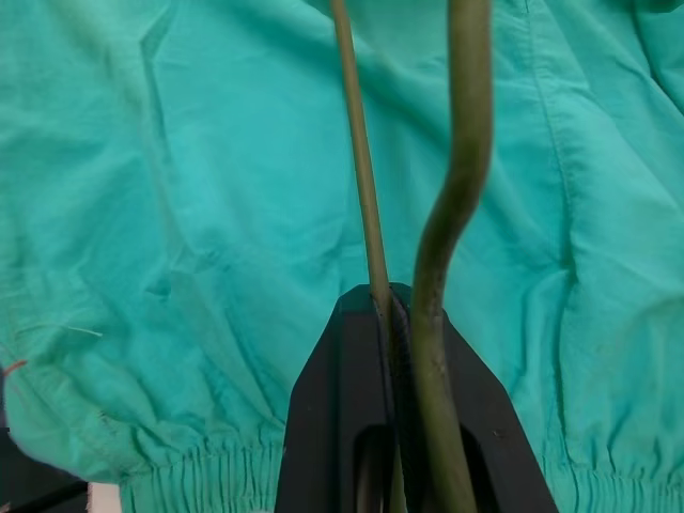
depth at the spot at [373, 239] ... 10.2 cm
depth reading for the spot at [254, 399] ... 14.8 cm
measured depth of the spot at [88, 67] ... 16.2 cm
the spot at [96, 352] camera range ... 14.7 cm
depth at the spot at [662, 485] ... 15.8 cm
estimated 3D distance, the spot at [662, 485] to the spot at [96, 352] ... 21.3 cm
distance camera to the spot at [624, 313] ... 16.0 cm
